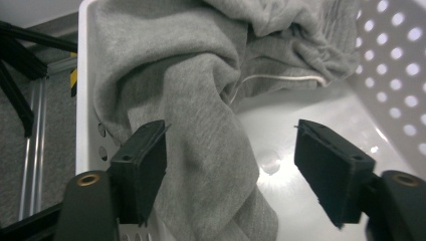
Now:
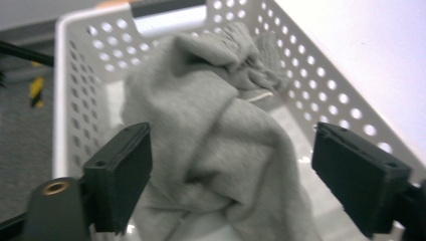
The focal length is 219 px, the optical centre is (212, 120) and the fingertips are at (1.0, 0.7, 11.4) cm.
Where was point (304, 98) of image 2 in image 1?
[393, 89]
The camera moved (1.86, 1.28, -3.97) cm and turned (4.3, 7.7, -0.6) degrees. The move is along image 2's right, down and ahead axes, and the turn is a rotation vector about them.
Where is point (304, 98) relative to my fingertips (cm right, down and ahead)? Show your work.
Same point in image 1: (393, 89)
Lens distortion: small
With the camera's turn undone = (393, 89) rotated by (-4.3, -7.7, 0.6) degrees = (347, 109)
Parallax in x = 347 − 304 = 43 px
Pixels from centre = 347 − 212 = 135 px
Depth = (focal length × move right − pixels from centre × move ahead) ÷ parallax = (219 × 1.86 − 135 × (-3.97)) ÷ 43 = (407.34 − (-535.95)) ÷ 43 = 943.29 ÷ 43 = 21.9 cm
Right of the camera = (x − centre x) × depth ÷ focal length = (304 − 212) × 21.9 ÷ 219 = 9.2 cm
Down from the camera = (y − centre y) × depth ÷ focal length = (98 − 120) × 21.9 ÷ 219 = -2.2 cm
Offset = (right, down, depth) − fingertips = (9.2, -2.2, 21.9) − (1.0, 0.7, 11.4) = (8.2, -2.9, 10.5) cm
Would closing now pinch that exact spot? no
